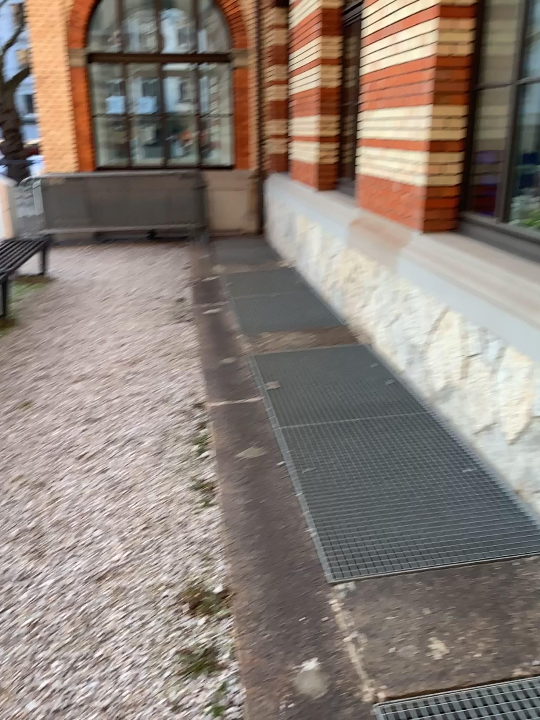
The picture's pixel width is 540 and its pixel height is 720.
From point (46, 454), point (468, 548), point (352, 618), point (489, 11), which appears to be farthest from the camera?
point (489, 11)

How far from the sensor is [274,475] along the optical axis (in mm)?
3144

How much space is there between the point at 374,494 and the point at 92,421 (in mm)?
1774

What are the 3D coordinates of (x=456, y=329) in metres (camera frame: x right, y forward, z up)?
(1.09, 3.78, 0.18)

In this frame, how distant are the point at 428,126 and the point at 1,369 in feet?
11.3

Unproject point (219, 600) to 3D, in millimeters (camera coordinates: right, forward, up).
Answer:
(-184, 2355, -874)

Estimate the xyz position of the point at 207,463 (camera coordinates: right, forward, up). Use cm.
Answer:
(-32, 331, -53)

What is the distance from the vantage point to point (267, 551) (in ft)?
8.53

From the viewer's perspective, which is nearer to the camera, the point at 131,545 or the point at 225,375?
the point at 131,545

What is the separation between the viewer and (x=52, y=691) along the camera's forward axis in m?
1.96

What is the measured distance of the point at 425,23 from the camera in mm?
4196

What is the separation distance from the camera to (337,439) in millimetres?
3459

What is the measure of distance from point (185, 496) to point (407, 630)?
4.08 feet

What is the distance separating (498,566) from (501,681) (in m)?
0.54

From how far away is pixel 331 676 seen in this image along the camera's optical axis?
1993mm

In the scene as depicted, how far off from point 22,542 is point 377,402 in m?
2.11

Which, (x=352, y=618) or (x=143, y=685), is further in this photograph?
(x=352, y=618)

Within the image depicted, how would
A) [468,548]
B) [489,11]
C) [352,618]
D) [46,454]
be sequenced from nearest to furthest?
1. [352,618]
2. [468,548]
3. [46,454]
4. [489,11]

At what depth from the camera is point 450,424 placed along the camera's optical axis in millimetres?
3533

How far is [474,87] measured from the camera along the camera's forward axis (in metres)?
4.08

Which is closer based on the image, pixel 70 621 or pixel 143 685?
pixel 143 685

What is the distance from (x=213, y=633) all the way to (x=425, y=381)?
236cm

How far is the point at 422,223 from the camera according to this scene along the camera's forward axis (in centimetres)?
441
